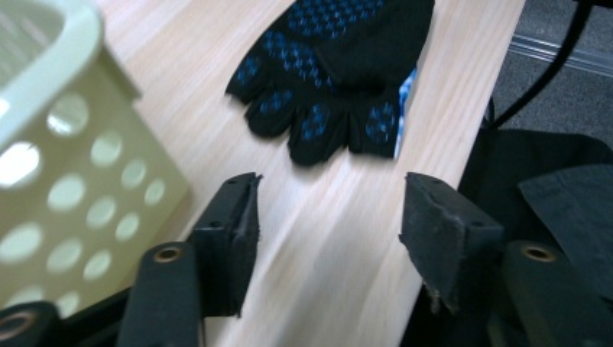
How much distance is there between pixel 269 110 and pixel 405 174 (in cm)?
7.0

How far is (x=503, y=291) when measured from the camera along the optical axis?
65mm

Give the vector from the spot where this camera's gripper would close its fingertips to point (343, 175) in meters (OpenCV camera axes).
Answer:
(0.007, -0.007, 0.027)

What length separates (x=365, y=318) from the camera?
0.11 metres

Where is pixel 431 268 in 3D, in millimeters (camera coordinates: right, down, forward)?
(33, 25, 82)

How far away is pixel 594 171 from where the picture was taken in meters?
0.23

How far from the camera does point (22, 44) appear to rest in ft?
0.34

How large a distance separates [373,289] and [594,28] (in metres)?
1.49

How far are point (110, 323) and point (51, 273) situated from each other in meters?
0.04

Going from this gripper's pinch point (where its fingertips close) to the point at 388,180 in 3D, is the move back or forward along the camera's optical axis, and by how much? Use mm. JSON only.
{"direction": "forward", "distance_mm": 25}

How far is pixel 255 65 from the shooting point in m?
0.16

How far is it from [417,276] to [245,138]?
98 mm

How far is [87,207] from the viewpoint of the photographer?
0.294ft

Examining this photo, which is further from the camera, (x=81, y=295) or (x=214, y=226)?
(x=81, y=295)

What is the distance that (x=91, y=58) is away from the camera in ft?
0.21

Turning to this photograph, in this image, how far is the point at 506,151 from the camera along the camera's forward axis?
259 millimetres

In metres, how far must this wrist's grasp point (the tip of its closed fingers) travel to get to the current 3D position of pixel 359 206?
0.03

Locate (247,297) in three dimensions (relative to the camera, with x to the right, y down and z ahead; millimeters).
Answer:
(-22, 47, 119)

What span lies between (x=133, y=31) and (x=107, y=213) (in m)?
0.15

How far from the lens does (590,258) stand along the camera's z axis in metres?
0.21

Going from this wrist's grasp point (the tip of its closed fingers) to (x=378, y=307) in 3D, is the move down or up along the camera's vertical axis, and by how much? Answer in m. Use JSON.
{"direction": "down", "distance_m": 0.042}

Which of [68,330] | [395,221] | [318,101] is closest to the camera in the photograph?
[68,330]

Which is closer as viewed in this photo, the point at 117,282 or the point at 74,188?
the point at 74,188

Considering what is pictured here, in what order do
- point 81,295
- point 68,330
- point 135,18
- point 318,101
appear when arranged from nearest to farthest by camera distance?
point 68,330 → point 81,295 → point 318,101 → point 135,18

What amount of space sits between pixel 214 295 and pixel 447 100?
141mm

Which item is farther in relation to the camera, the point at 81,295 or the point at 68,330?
the point at 81,295

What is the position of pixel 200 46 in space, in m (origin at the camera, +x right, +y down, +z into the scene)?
(-0.063, -0.075, 0.184)
